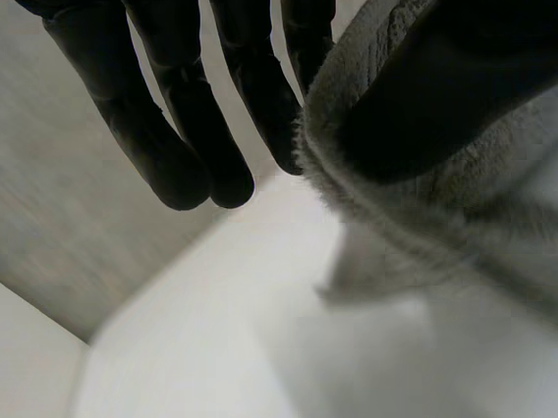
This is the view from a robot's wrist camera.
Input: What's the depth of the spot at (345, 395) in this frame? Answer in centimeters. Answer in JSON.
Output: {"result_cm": 24.7}
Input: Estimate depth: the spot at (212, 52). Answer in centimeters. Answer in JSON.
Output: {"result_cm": 59.7}
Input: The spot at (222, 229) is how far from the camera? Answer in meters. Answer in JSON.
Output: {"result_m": 0.627}
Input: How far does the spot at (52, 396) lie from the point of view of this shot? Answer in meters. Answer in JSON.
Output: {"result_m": 0.484}
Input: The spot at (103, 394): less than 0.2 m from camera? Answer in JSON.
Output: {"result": false}
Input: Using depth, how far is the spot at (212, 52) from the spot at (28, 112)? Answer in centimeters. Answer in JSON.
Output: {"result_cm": 27.2}
